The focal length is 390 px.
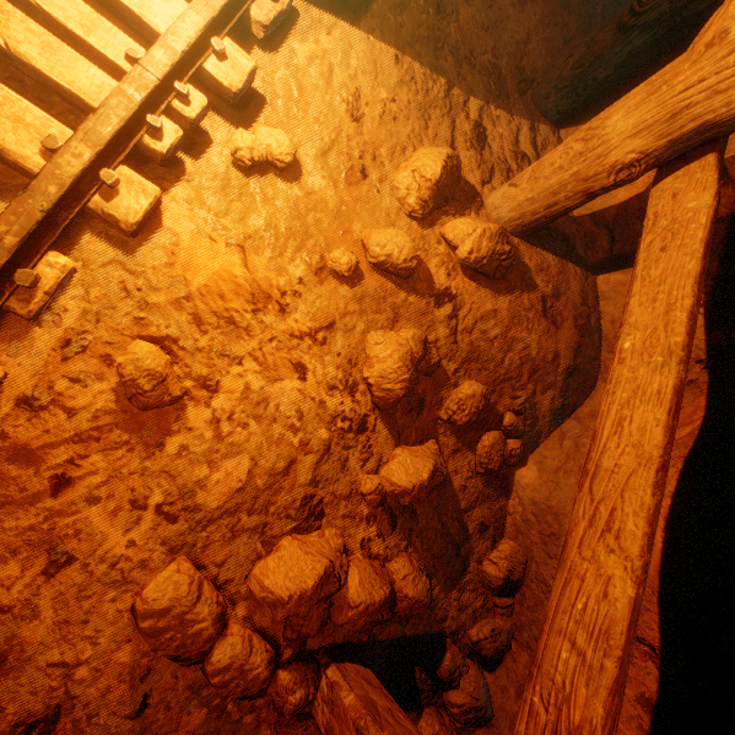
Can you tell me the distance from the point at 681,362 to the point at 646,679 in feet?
4.28

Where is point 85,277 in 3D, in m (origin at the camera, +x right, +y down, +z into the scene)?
(-1.04, -0.33, 1.44)

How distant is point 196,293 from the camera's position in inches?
63.3

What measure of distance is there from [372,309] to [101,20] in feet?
5.03

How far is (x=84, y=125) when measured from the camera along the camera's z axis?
1.34 m

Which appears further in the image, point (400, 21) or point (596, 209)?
point (596, 209)

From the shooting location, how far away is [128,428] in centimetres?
140

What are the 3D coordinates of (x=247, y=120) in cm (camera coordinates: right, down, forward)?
(-57, -117, 188)

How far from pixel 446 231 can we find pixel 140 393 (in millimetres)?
1655

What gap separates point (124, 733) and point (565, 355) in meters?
2.62

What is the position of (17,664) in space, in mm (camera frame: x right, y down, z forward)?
(-1105, 938, 1237)

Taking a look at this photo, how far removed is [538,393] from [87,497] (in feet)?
7.41

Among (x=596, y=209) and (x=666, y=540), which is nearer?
(x=666, y=540)

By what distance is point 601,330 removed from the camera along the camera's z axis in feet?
8.23

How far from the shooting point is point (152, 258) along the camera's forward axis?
156cm

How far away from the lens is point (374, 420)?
6.32ft

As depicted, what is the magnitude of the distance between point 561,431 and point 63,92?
288 centimetres

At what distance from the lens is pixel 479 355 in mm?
2250

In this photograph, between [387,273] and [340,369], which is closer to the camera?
[340,369]

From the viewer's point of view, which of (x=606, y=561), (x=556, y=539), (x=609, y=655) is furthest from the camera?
(x=556, y=539)

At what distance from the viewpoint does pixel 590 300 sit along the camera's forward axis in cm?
251

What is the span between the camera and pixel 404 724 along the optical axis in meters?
1.29

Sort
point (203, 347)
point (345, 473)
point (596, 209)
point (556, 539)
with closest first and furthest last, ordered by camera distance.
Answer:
point (203, 347) < point (345, 473) < point (556, 539) < point (596, 209)
